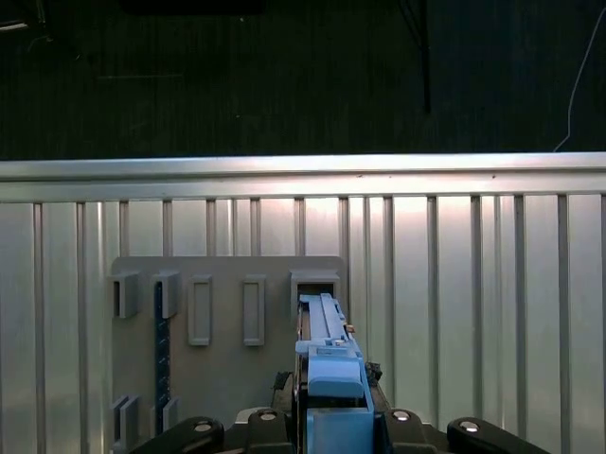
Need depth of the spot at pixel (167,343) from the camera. 32.2cm.
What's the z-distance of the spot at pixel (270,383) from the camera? 32.7cm.
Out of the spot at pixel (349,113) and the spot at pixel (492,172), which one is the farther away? The spot at pixel (349,113).
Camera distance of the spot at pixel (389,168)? 33.6cm.
